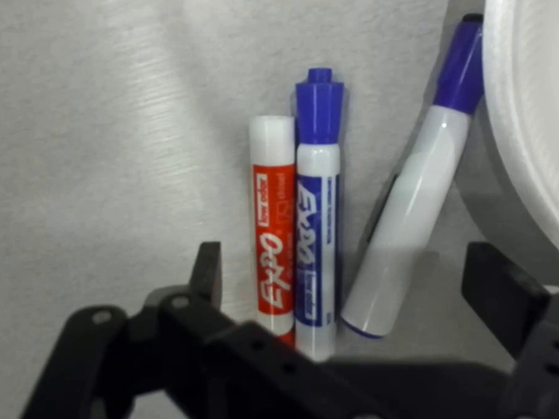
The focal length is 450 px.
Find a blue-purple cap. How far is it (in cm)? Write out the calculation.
Pixel: (461, 72)
Endpoints: (454, 109), (482, 15)
Apparent size = √((482 - 454)² + (109 - 15)²) = 98 px
Real size ≈ 3.3 cm
Distance from the camera = focal length × real size / apparent size = 450 × 3.3 / 98 = 15.2 cm
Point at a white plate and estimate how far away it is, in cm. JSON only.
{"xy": [528, 131], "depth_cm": 15.1}
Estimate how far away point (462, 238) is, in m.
0.19
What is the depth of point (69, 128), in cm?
19.9
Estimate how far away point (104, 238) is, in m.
0.21
